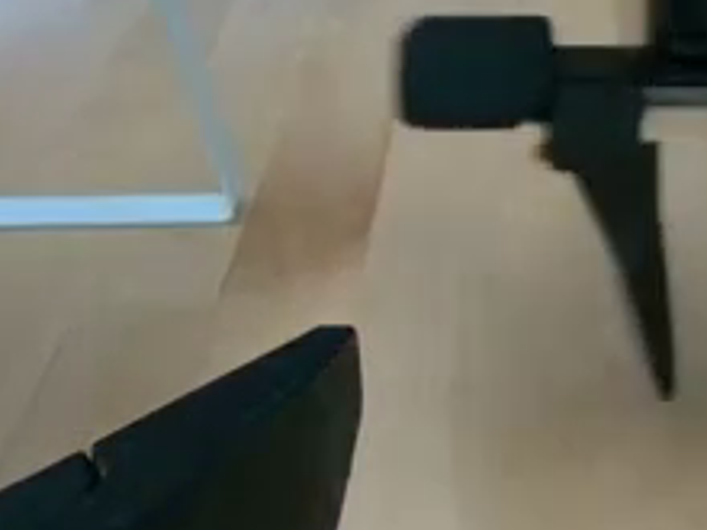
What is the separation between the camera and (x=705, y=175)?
0.373 metres

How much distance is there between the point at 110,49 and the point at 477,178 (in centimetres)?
20.9

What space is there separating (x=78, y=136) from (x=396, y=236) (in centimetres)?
15.8

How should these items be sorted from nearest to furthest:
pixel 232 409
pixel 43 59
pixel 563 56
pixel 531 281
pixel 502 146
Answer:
pixel 232 409, pixel 563 56, pixel 531 281, pixel 502 146, pixel 43 59

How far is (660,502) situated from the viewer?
27.7 centimetres

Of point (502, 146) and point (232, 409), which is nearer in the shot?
point (232, 409)

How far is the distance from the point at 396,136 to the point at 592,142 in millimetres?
181

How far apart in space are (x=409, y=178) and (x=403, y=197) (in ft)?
0.043

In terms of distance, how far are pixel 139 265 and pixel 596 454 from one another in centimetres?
18.0

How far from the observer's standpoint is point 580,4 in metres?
0.484

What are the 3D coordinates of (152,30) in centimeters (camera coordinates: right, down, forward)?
(-9.4, -11.4, 52.2)

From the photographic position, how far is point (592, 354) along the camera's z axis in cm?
31.9

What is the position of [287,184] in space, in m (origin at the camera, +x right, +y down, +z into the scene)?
(-0.023, -0.031, 0.412)

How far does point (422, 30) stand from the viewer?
253 mm

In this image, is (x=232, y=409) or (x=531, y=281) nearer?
(x=232, y=409)

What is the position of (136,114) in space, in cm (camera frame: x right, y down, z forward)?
(-9.0, -6.5, 46.7)

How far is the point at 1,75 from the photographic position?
50.8cm

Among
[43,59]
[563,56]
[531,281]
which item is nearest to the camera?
[563,56]

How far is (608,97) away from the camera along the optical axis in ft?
0.807

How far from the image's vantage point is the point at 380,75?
18.16 inches

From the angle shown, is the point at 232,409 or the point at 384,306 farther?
the point at 384,306

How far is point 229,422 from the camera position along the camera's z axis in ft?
0.279

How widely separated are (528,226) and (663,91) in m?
0.130
